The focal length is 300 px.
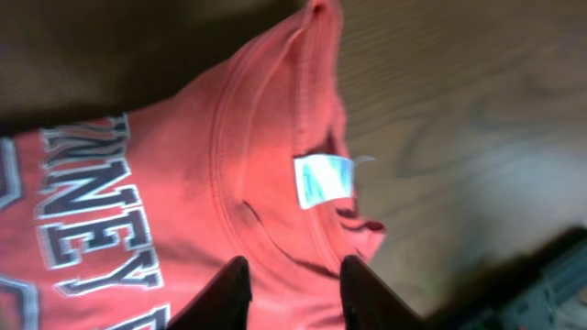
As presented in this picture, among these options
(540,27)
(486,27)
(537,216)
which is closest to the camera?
(486,27)

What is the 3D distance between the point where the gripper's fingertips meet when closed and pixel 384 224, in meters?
0.193

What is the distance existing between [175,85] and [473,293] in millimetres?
356

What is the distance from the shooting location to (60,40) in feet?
0.576

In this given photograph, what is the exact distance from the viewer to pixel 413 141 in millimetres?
266

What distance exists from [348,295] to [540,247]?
14.98 inches

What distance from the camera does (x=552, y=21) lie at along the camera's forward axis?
0.300 metres

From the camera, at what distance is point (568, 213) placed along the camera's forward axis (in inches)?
13.87

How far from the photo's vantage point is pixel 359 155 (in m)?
0.251

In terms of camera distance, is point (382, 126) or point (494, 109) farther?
point (494, 109)

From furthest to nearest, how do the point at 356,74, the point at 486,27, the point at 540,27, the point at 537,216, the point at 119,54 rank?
1. the point at 537,216
2. the point at 540,27
3. the point at 486,27
4. the point at 356,74
5. the point at 119,54

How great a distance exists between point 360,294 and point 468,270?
0.994ft

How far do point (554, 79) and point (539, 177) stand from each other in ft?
0.347

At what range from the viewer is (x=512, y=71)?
29.3 centimetres

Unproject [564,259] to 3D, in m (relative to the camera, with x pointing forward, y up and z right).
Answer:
(0.333, -0.106, 0.303)

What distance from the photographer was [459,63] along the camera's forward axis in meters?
0.271

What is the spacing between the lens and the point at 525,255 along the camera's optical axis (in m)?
0.339

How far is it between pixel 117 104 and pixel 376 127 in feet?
0.634

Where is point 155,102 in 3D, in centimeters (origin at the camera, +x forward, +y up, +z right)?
(19.6, 4.2, -9.3)

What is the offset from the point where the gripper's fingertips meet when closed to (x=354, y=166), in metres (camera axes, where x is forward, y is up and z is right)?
(0.156, 0.033, 0.050)

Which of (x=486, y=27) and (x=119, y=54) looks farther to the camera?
(x=486, y=27)

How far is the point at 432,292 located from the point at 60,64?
0.360 meters

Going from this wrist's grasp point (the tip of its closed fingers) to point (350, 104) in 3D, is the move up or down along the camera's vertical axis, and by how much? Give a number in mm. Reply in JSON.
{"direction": "up", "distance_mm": 83}

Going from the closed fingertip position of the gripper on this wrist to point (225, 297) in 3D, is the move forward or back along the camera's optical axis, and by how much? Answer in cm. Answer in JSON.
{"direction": "back", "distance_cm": 2.8}

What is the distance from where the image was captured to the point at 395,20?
244 mm

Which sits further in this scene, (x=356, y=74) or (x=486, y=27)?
(x=486, y=27)

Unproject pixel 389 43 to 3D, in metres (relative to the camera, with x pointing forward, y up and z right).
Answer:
(0.245, 0.101, 0.077)
